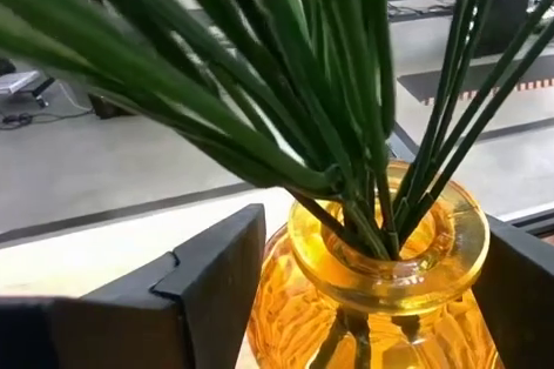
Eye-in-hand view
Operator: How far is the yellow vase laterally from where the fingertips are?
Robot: left 1.1 centimetres
